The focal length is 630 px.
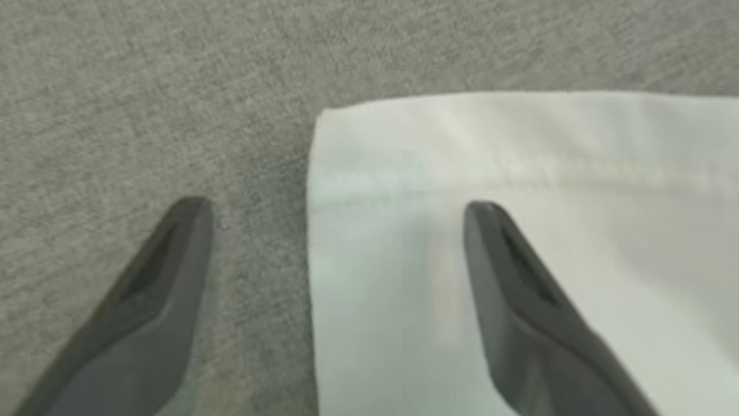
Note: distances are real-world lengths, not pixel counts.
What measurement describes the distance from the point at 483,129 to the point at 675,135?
36 millimetres

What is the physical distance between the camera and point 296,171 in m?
0.111

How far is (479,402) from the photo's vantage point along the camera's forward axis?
10.7cm

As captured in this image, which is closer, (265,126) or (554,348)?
(554,348)

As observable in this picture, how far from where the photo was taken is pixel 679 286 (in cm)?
11.7

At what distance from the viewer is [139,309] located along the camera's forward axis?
7.8 cm

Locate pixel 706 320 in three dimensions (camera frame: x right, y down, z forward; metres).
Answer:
(0.059, 0.020, 0.116)

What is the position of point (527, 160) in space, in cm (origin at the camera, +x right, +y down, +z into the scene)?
(2.9, -0.9, 11.9)

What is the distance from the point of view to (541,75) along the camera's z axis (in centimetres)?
12.0

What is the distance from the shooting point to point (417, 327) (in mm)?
108

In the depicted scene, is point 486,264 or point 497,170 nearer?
point 486,264

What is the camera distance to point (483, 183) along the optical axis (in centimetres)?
11.7

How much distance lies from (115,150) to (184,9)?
0.100 ft

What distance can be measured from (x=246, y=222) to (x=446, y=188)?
0.119 ft

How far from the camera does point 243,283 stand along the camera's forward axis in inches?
4.16

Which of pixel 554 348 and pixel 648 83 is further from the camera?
pixel 648 83

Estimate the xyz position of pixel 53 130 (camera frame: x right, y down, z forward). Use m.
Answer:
(-0.056, -0.014, 0.107)

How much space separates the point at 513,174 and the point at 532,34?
2.8 cm

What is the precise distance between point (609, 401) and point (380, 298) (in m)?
0.045

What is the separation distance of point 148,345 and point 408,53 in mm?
71

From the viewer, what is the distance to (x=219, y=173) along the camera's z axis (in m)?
0.109
